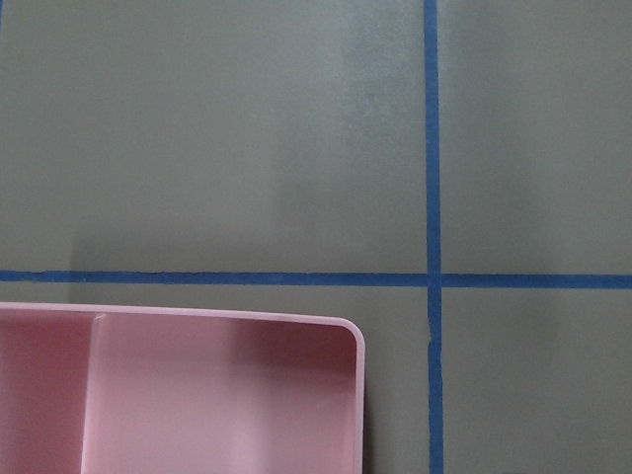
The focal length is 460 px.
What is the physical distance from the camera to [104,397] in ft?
1.225

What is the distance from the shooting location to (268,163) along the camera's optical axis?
376 mm

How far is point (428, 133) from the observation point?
1.172 feet

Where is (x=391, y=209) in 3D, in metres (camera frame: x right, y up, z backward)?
(0.058, 0.020, -0.356)

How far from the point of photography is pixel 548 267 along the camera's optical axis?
13.12 inches

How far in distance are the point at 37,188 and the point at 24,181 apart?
15 millimetres

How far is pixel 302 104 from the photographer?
0.376m

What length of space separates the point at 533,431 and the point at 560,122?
0.741 ft

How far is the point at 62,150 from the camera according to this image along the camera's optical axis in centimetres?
40.8

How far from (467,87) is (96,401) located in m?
0.391

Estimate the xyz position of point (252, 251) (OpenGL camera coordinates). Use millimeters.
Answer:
(-53, -13, -370)

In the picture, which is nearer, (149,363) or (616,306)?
(616,306)

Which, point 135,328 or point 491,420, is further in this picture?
point 135,328

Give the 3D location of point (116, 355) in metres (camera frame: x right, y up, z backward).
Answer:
(-0.166, -0.099, -0.376)

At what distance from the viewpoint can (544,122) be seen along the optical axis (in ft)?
1.129

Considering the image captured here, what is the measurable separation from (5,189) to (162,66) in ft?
0.597

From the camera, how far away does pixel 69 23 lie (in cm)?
42.1

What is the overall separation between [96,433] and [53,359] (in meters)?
0.075

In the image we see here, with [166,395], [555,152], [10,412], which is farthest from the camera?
[166,395]

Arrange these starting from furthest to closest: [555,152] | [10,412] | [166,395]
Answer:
[166,395]
[555,152]
[10,412]

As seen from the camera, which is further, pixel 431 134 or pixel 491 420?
pixel 431 134

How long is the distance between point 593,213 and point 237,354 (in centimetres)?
28.8

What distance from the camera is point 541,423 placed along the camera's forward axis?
0.323 metres
